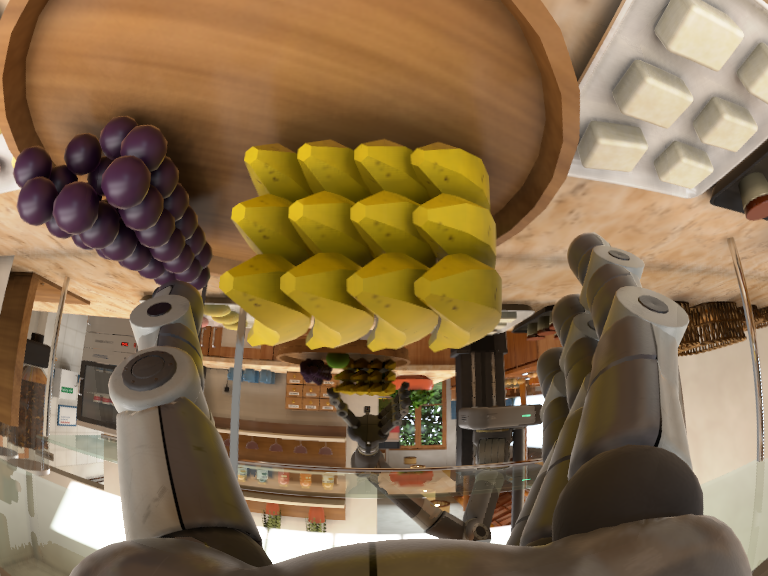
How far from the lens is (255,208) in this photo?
13.5 cm

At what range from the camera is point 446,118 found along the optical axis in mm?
162

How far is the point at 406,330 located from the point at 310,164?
8.0cm

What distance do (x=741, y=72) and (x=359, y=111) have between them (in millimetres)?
328

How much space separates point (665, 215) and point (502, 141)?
437mm

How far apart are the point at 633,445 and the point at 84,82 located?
0.228 meters

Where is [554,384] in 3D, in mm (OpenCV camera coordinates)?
(74, 42, 146)

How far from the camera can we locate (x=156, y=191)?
14.4cm

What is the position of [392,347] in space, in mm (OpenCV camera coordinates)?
(5, 33, 207)

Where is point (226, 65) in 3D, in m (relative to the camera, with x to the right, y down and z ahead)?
(-0.065, -0.093, 0.127)

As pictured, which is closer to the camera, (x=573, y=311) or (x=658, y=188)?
(x=573, y=311)

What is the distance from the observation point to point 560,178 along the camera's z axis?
177 millimetres

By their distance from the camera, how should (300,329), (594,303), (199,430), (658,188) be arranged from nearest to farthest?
(199,430) → (594,303) → (300,329) → (658,188)

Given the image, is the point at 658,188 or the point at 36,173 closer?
the point at 36,173

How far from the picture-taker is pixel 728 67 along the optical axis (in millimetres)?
179

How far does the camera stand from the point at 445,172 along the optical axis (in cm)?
14.9

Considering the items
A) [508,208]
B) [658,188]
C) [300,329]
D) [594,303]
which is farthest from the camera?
[658,188]

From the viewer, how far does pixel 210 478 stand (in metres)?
0.067

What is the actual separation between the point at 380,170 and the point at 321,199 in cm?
2.8

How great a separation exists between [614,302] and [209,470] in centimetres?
10.8

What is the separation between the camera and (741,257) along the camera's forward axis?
1.778ft

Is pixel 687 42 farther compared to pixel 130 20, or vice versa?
pixel 687 42

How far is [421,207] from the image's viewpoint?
136 millimetres
